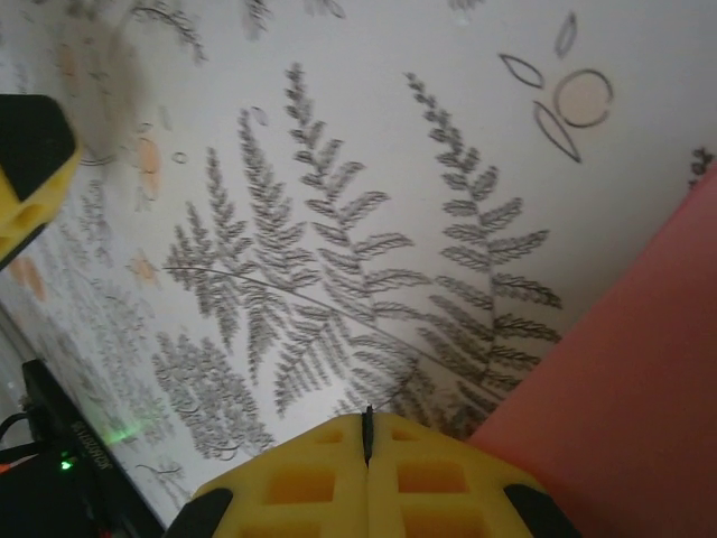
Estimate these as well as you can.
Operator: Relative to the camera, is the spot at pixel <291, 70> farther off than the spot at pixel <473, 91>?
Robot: Yes.
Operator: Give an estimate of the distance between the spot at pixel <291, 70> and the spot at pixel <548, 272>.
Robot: 64 mm.
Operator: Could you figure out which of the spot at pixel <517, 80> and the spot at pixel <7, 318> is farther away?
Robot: The spot at pixel <7, 318>.
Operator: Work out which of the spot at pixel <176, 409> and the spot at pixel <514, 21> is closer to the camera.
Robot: The spot at pixel <514, 21>.
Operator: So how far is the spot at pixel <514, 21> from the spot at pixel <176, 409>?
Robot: 176 mm.
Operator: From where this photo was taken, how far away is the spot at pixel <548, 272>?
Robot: 68 mm.
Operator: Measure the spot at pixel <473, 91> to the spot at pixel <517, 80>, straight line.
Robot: 7 mm.
